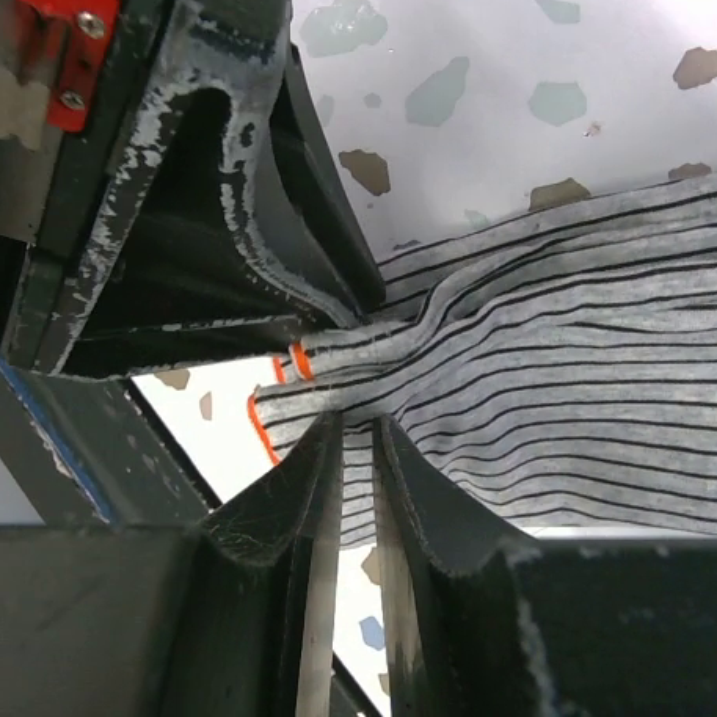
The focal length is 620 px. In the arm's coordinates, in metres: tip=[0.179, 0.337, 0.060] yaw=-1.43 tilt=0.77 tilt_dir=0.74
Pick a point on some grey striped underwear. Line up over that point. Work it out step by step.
Grey striped underwear: pixel (622, 356)
Spot straight below the gripper: (373, 411)
Offset right in the image ≈ 0.055 m
Offset up in the image ≈ 0.014 m
Image right, in the arm's axes = (cos(yaw), sin(yaw)) = (cos(-1.43), sin(-1.43)) = (0.140, -0.990)
Image up, in the arm's axes = (-sin(yaw), cos(yaw)) = (0.990, 0.140)
Move = offset right · image right + offset up · image up = 0.055 · (0.140, -0.990) + 0.014 · (0.990, 0.140) = (0.022, -0.052) m
New position = tip + move = (0.179, 0.337) + (0.022, -0.052) = (0.201, 0.285) m
Distance to move = √(0.022² + (-0.052)²) = 0.056 m
Lined up to begin with (within 0.02 m)? 0.056 ≥ 0.02, so no
